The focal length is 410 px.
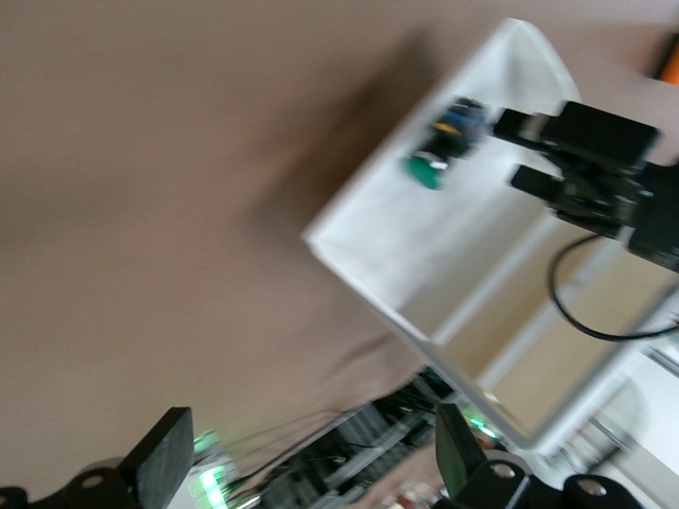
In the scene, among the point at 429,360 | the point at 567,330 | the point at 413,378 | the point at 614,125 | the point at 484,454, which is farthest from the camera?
the point at 413,378

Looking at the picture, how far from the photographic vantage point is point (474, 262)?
47.0 centimetres

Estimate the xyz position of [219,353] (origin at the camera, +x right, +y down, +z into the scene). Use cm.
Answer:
(-14.7, 11.2, 48.6)

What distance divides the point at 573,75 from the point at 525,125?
371 mm

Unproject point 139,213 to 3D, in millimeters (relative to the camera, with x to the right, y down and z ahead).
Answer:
(-162, -36, 327)

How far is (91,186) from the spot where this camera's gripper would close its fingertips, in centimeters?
24.2

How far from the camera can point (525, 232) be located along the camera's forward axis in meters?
0.452

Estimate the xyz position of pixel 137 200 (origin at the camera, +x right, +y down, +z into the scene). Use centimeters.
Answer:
(-16.1, -4.5, 32.0)

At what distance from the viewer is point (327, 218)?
1.150 ft

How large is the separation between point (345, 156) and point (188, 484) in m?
0.502

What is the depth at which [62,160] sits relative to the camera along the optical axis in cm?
27.3

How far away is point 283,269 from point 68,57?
0.279m

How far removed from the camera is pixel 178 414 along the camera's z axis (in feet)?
0.463

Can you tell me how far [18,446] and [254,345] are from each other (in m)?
0.246

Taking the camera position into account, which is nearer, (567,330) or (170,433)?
(170,433)

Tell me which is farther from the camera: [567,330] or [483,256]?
[483,256]

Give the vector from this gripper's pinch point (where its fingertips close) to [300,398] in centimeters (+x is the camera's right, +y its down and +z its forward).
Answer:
(-5.9, 16.7, 51.3)

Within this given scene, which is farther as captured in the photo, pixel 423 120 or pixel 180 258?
pixel 180 258

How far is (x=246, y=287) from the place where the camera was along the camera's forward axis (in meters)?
0.451

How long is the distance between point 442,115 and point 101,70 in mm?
256

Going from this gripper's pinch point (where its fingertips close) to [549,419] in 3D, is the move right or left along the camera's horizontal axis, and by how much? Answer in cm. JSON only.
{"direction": "right", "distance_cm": 19.4}

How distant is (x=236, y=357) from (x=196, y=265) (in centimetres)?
16.8

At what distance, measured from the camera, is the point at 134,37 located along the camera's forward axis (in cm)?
25.8

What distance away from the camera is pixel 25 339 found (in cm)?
33.0

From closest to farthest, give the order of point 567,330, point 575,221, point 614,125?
1. point 614,125
2. point 575,221
3. point 567,330

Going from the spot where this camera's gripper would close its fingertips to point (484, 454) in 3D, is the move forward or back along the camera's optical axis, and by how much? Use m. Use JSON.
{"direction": "back", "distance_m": 0.049}

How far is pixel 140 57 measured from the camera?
0.872 ft
